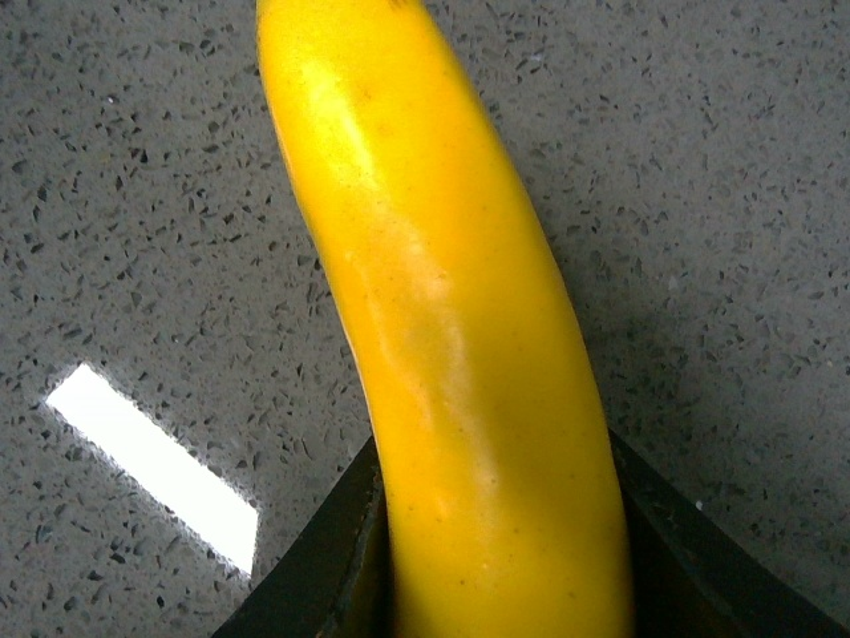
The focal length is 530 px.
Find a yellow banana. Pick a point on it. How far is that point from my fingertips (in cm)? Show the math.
Where the fingertips would meet: pixel (467, 444), depth ~ 10.0 cm
Yellow banana: pixel (509, 541), depth ~ 6.6 cm
Forward = object depth - fingertip depth = 6.6 - 10.0 = -3.4 cm
Right of the fingertips ~ 0.3 cm
Down from the fingertips ~ 0.5 cm
Straight-line distance = sqrt(forward**2 + right**2 + down**2) = sqrt((-3.4)**2 + 0.3**2 + 0.5**2) = 3.4 cm
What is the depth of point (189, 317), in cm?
11.0
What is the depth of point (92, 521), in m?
0.102
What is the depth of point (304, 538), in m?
0.068
